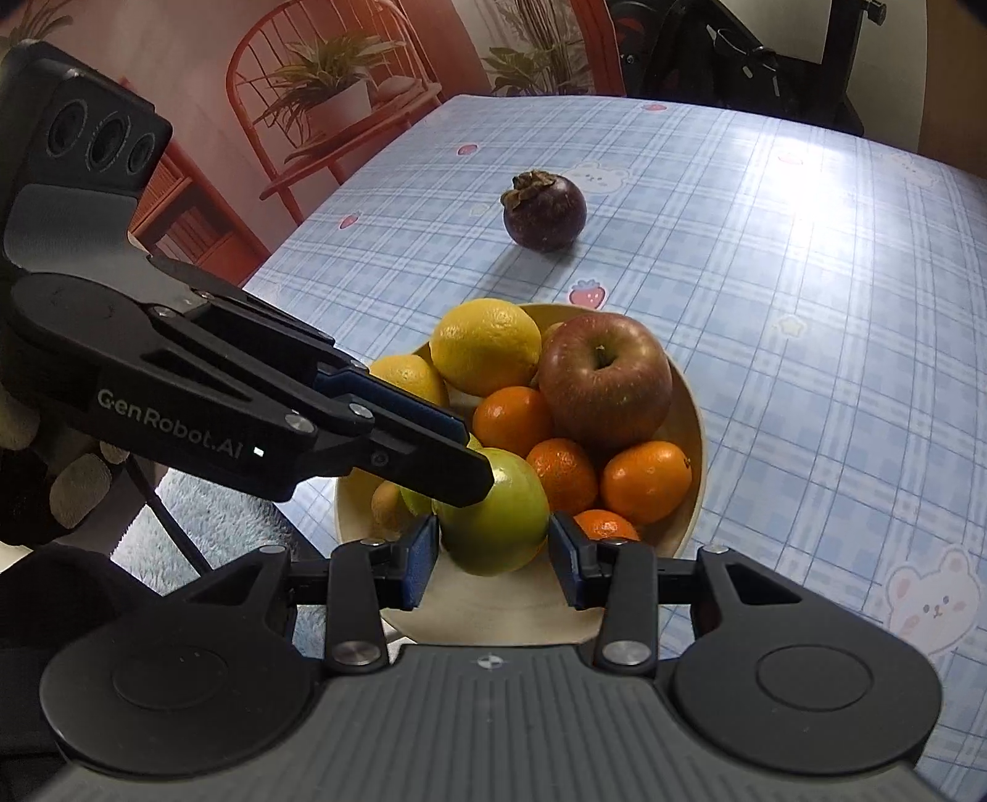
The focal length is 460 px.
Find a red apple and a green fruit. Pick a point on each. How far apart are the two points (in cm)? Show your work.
Red apple: at (604, 374), depth ≈ 18.7 cm
Green fruit: at (495, 535), depth ≈ 13.2 cm
Offset in the image plane ≈ 6.9 cm
Depth offset = 18.7 - 13.2 = 5.5 cm
Total distance = sqrt(offset in the image plane^2 + depth offset^2) = sqrt(6.9^2 + 5.5^2) = 8.8 cm
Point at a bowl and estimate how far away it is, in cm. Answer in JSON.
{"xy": [519, 608], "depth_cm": 19.6}
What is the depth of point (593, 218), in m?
0.334
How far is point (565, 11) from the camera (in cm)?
79.2
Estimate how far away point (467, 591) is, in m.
0.211
